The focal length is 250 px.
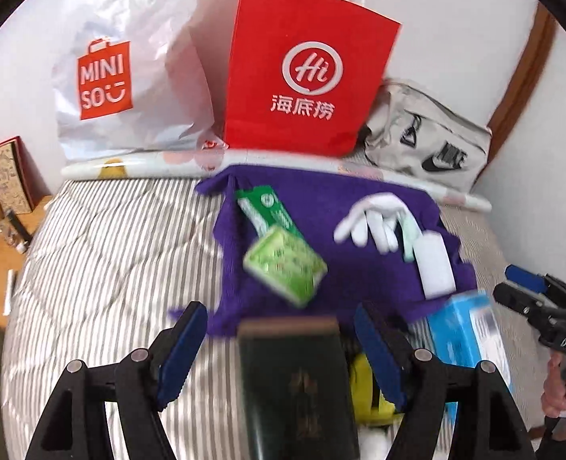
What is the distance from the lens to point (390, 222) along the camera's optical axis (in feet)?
1.025

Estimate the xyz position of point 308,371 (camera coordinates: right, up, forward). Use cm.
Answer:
(1.8, -9.7, 14.9)

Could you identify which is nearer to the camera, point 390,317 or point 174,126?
point 390,317

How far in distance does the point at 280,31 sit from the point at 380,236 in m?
0.300

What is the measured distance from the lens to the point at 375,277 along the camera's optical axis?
28.0 cm

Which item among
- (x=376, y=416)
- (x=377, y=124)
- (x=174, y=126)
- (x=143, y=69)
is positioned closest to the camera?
(x=376, y=416)

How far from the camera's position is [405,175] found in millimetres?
393

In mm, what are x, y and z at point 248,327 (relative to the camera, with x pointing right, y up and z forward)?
(-24, -69, 163)

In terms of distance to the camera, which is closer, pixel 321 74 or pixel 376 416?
pixel 376 416

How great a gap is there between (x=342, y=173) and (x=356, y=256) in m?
0.126

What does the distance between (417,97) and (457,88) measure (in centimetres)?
23.5

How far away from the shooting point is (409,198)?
0.370 meters

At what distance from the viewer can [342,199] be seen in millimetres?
346

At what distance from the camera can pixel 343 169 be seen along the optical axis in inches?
13.80

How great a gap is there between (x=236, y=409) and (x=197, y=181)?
11.29 inches

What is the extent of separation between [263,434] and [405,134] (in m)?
0.462

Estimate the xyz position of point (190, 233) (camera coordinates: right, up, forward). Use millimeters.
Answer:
(-108, -3, 273)

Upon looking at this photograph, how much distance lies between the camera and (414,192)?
1.223 feet

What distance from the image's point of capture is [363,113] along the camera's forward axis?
0.356 m

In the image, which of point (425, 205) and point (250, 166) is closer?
point (250, 166)

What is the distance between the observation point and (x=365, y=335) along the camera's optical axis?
9.5cm

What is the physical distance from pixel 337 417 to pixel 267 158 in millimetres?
304

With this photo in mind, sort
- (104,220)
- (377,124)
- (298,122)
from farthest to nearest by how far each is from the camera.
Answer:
(377,124) > (298,122) > (104,220)
